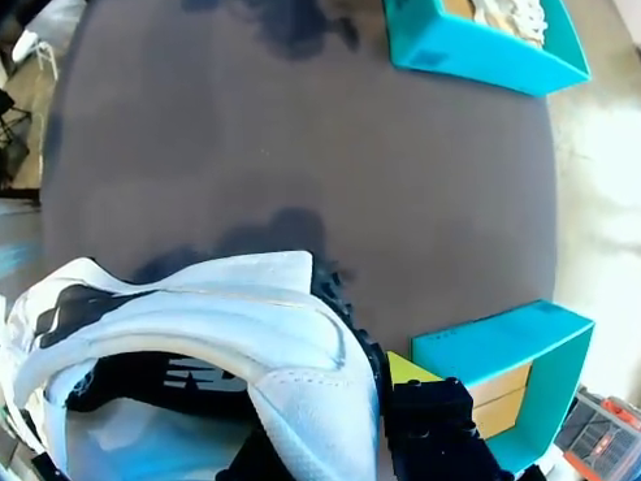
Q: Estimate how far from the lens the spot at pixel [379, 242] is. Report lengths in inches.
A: 14.1 in.
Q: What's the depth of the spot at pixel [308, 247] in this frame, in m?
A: 0.351 m.
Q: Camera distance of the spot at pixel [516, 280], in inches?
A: 15.2 in.
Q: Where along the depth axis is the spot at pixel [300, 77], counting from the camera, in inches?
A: 12.7 in.
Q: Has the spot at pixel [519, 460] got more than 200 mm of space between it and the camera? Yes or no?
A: Yes.
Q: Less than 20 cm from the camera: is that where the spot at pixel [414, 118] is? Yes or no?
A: No.
